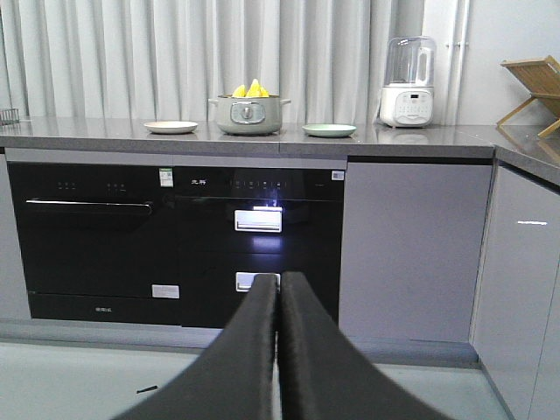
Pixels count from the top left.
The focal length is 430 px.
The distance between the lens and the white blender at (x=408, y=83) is 1.81 m.
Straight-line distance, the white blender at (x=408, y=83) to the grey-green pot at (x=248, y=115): 0.73 m.
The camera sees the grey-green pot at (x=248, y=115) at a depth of 1.50 m.
